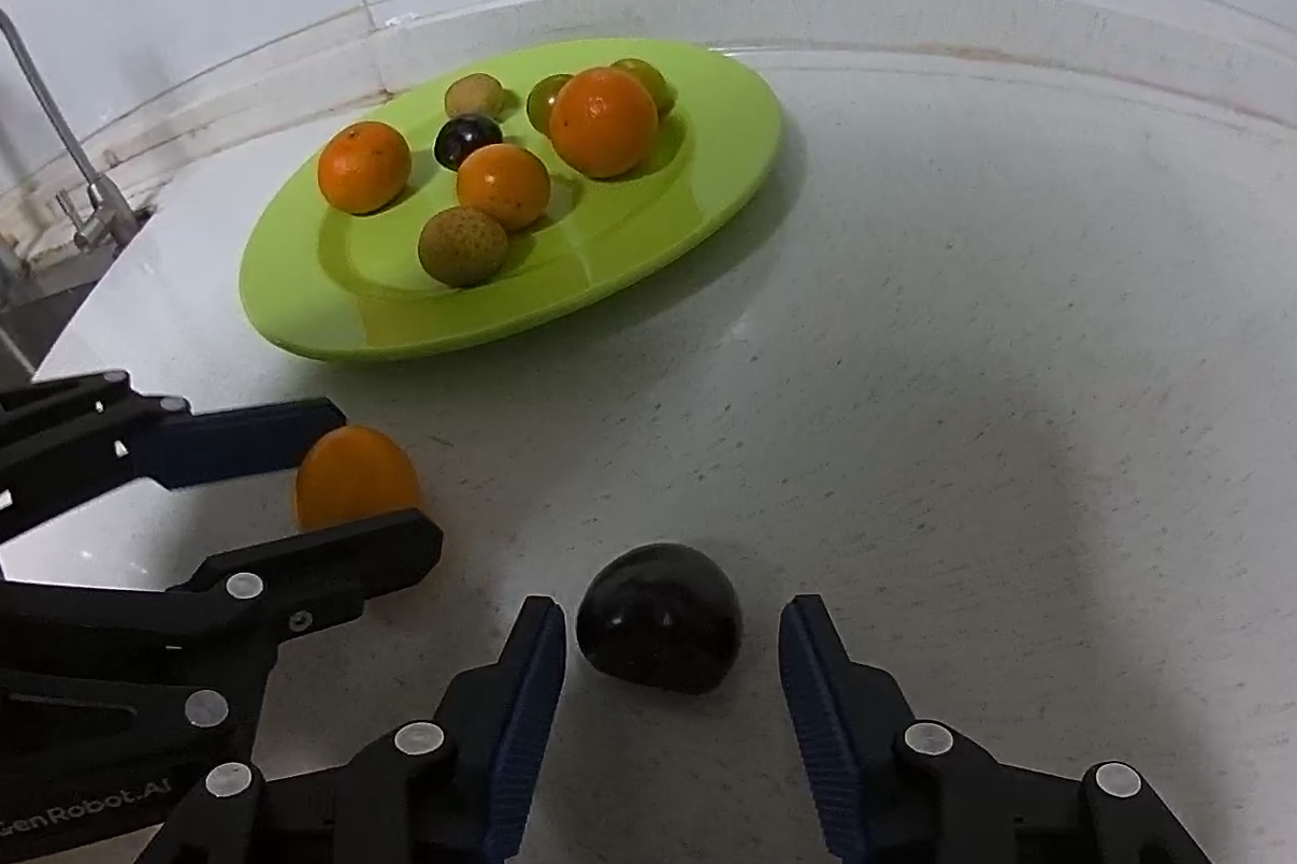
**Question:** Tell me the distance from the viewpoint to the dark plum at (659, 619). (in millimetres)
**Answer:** Looks like 109 mm.

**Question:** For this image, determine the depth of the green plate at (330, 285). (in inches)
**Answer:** Roughly 8.1 in.

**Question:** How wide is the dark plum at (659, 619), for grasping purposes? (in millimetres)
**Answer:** 29 mm wide.

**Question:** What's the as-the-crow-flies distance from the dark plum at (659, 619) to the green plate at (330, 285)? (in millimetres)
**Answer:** Estimated: 173 mm.

